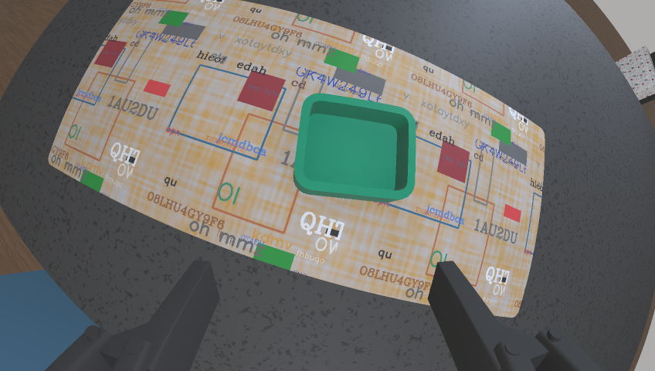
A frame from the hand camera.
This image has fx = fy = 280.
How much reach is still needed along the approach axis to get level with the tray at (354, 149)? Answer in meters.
0.15

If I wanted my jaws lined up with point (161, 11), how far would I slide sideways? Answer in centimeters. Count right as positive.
-18

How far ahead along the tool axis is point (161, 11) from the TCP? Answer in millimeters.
208

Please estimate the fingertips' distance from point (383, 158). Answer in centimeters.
16

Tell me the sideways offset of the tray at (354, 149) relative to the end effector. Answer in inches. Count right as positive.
+1

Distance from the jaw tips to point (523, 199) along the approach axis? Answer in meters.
0.16

